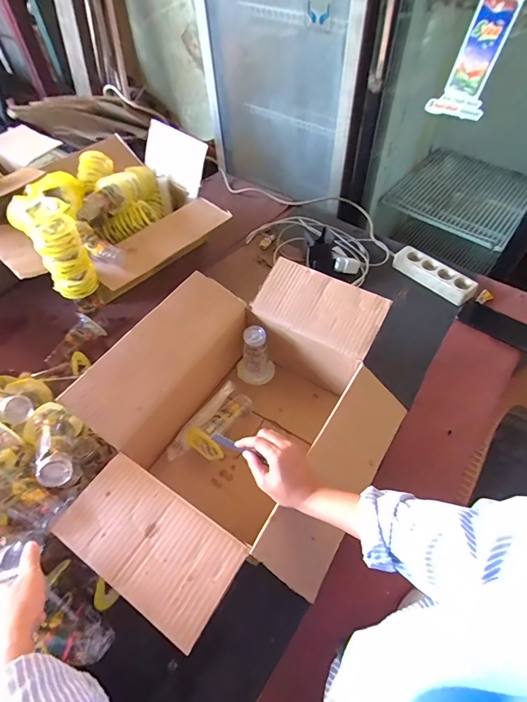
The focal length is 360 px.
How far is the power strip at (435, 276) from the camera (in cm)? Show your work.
Endpoints: (394, 254), (472, 297)
Real span ≈ 21.9 cm
Span in pixels = sqrt((472 - 394)^2 + (297 - 254)^2) = 89 px
Depth = focal length * real span / span in pixels = 360 * 21.9 / 89 = 88.6 cm
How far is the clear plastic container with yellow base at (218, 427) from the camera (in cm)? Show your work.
Endpoints: (189, 447), (251, 401)
Real span ≈ 13.7 cm
Span in pixels = sqrt((251 - 189)^2 + (447 - 401)^2) = 77 px
Depth = focal length * real span / span in pixels = 360 * 13.7 / 77 = 64.1 cm
